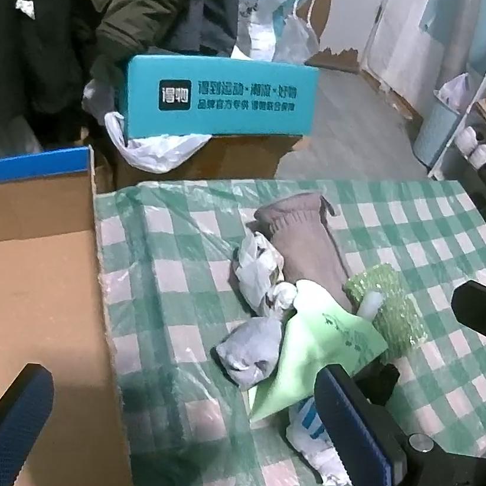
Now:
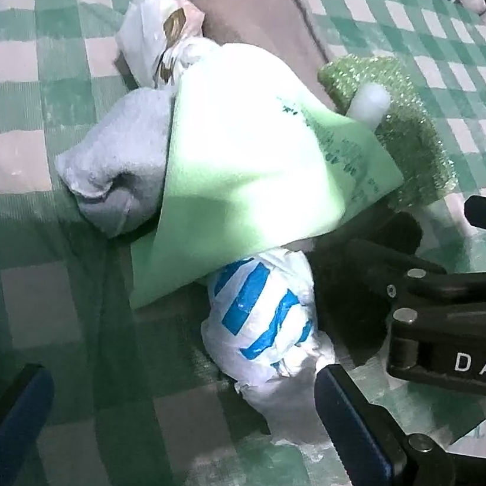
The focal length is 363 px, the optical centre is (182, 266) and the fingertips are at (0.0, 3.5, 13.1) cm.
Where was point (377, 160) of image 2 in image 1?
[372, 339]
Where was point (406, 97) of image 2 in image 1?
[394, 290]
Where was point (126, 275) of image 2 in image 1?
[246, 404]
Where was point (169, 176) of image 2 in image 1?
[281, 362]
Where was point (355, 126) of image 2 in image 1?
[361, 321]
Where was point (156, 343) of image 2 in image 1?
[262, 438]
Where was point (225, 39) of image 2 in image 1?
[296, 277]
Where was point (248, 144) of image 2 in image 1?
[313, 346]
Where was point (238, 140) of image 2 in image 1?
[310, 345]
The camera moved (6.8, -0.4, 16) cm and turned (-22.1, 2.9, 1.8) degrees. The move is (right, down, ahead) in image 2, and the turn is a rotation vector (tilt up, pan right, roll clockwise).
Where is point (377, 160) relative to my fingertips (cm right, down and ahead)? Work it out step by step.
Match in image 1: (372, 339)
Lens distortion: too large to triangulate
Estimated depth ≈ 16.2 cm
Right of the camera ≈ 10.1 cm
Down from the camera ≈ -5.5 cm
From the fingertips = (right, down, depth) − fingertips = (10.1, -5.5, 16.2) − (0.0, 3.5, 13.1) = (10.1, -9.0, 3.1) cm
Would the fingertips close on that exact spot? no
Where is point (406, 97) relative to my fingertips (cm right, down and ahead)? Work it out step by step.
Match in image 1: (394, 290)
Lens distortion: too large to triangulate
Estimated depth ≈ 18.5 cm
Right of the camera ≈ 14.7 cm
Down from the camera ≈ -11.1 cm
From the fingertips = (right, down, depth) − fingertips = (14.7, -11.1, 18.5) − (0.0, 3.5, 13.1) = (14.7, -14.6, 5.4) cm
Would the fingertips close on that exact spot? no
